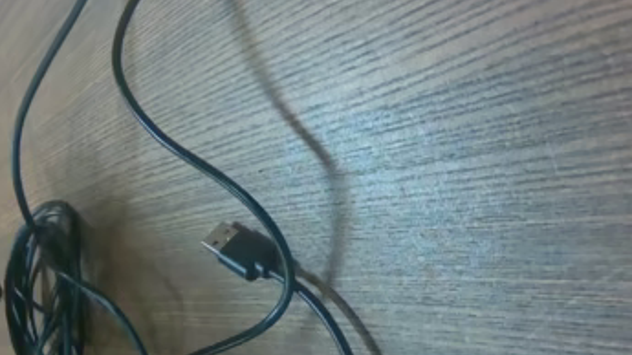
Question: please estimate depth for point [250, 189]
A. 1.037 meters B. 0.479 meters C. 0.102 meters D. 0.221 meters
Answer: D

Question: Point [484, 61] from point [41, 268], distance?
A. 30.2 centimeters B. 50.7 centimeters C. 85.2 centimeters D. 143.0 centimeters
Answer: A

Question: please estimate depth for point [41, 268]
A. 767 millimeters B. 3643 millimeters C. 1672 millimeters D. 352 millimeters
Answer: D

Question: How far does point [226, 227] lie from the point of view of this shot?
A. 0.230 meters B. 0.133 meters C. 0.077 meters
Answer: A

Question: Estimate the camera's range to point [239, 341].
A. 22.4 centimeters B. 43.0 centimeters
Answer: A

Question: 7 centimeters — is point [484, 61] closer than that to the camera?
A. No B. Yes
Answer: A

